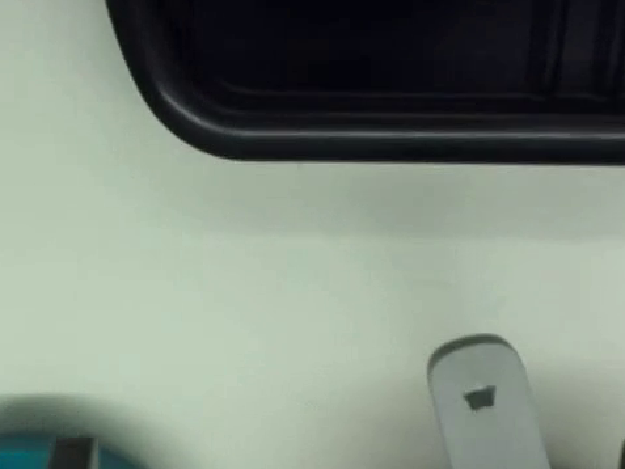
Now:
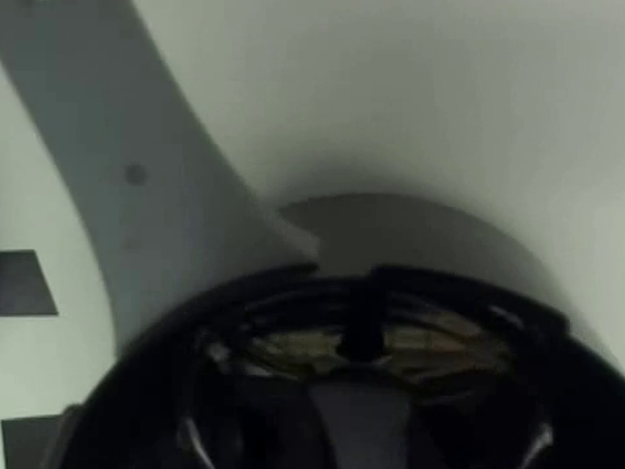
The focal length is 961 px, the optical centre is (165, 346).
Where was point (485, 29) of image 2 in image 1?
[580, 448]
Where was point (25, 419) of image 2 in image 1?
out of view
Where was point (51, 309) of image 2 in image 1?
out of view
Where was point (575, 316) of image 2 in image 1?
out of view
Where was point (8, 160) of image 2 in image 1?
out of view
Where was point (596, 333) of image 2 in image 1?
out of view
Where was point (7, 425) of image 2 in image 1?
out of view
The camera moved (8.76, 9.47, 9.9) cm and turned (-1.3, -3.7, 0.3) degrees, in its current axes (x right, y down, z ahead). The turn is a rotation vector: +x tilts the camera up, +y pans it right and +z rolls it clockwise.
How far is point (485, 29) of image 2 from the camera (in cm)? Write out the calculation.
In image 1: (580, 448)
Lens distortion: small
Without the rotation = (580, 448) rotated by (1.3, 3.7, -0.3) degrees = (655, 426)
Shift in y = 426 - 29 = 397 px
Pixels from centre = 426 - 346 = 80 px
Depth = (focal length · move down - pixels from centre · move ahead) / shift = (961 · 9.47 - 80 · 9.9) / 397 = (9100.67 - 792) / 397 = 8308.67 / 397 = 20.9 cm
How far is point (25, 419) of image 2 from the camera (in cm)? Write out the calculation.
In image 1: out of view, so can't triangulate
Depth by eye ≈ 26.5 cm
